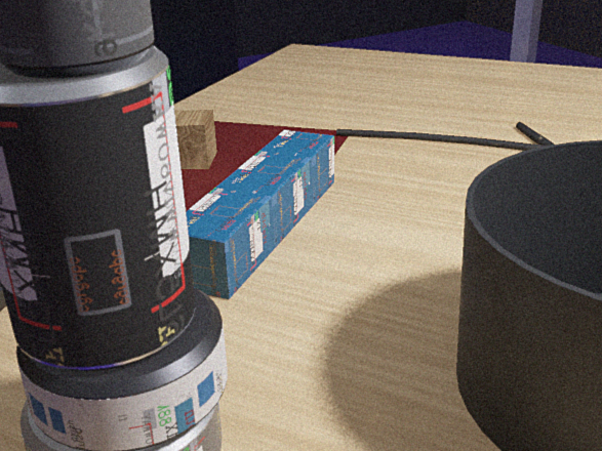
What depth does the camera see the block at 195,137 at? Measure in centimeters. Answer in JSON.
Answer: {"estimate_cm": 61.4}
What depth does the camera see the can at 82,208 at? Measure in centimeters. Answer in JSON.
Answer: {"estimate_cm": 24.1}
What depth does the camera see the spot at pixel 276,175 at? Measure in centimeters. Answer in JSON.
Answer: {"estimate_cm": 50.8}
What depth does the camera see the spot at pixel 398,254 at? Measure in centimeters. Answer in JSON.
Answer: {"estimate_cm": 48.9}
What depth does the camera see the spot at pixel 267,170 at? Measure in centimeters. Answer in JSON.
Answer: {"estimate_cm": 51.6}
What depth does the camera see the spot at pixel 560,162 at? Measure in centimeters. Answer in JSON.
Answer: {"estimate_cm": 39.8}
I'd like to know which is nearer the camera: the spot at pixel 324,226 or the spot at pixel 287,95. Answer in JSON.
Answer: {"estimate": "spot at pixel 324,226"}
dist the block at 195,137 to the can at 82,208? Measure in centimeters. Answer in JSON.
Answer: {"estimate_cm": 37.9}
